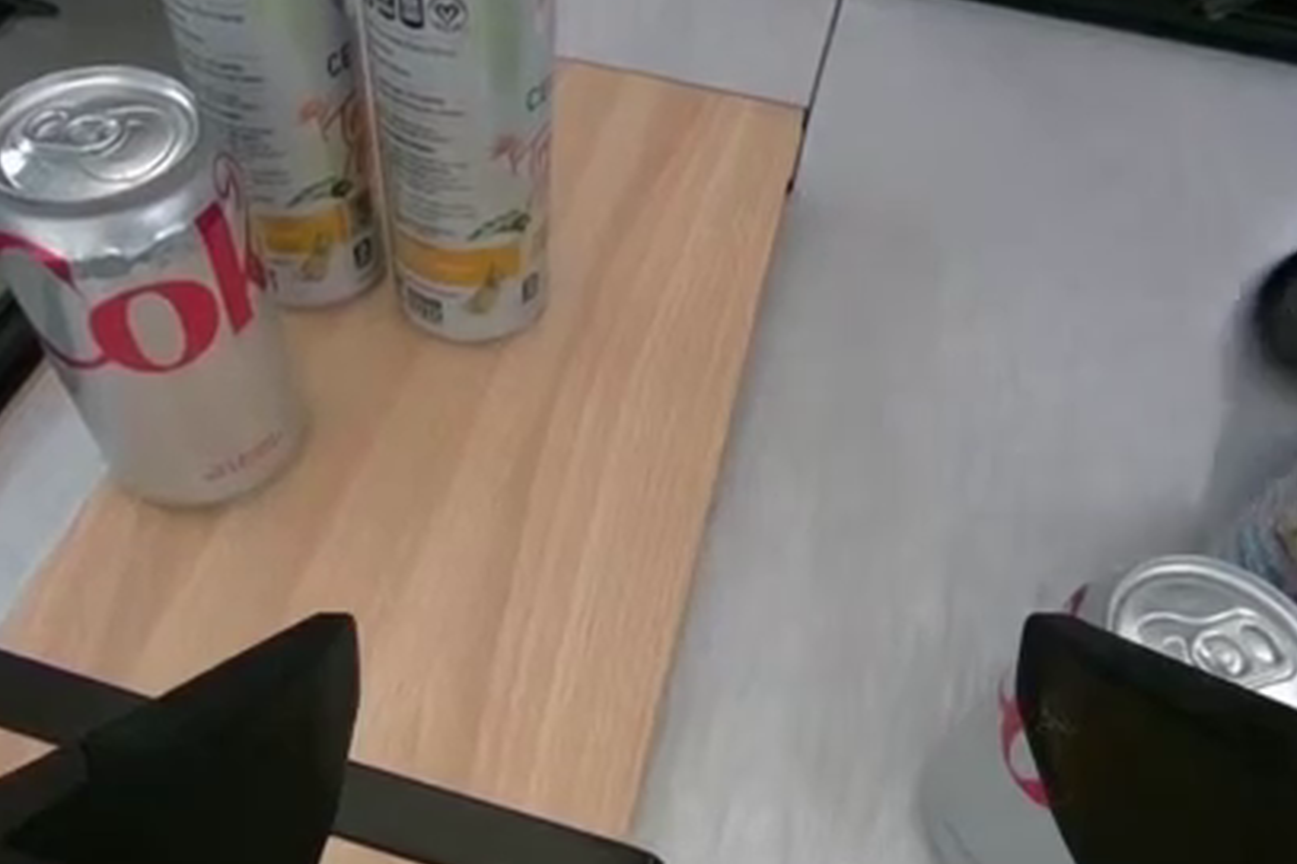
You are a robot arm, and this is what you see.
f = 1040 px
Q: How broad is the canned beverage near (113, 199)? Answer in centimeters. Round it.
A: 6
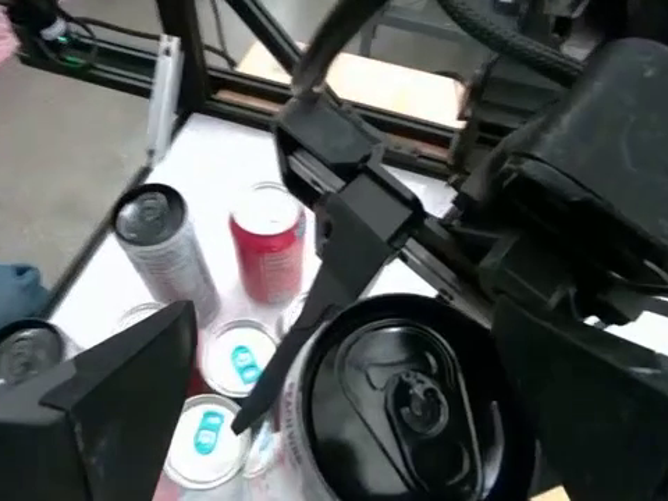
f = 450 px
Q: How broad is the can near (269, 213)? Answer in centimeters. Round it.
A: 5
